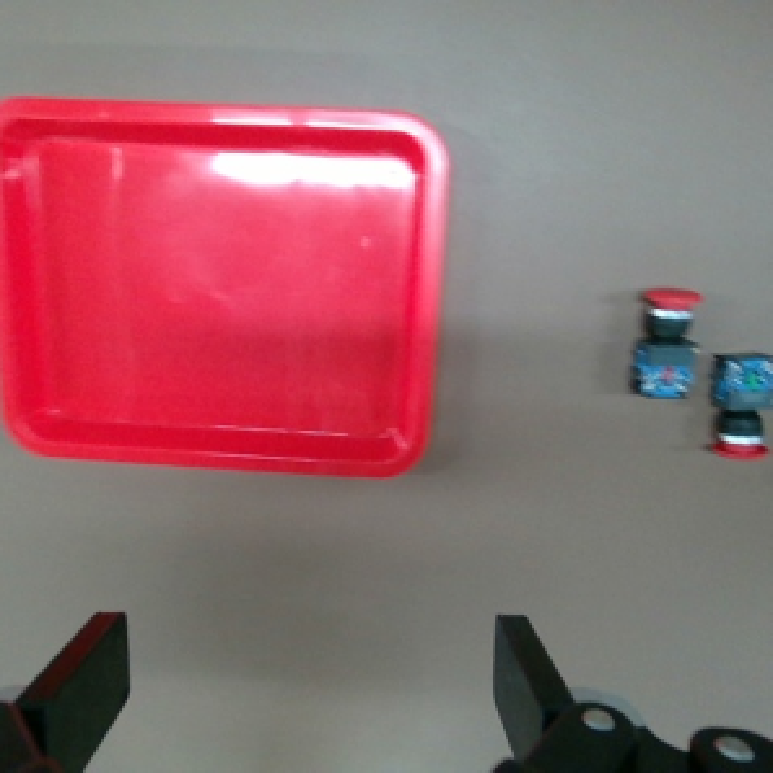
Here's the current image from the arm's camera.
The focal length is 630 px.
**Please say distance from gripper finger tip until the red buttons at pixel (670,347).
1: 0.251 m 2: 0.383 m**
2

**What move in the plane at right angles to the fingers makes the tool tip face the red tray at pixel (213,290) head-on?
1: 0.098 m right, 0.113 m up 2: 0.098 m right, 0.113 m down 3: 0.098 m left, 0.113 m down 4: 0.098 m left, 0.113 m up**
4

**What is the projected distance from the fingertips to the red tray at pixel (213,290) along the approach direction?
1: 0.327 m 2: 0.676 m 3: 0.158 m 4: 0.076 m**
1

